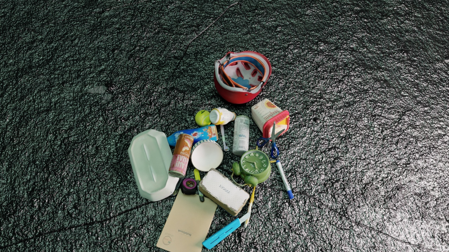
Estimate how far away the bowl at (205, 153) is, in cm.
116.0
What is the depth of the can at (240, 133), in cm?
120.7
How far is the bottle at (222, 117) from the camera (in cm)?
121.9
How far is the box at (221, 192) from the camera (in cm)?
110.3
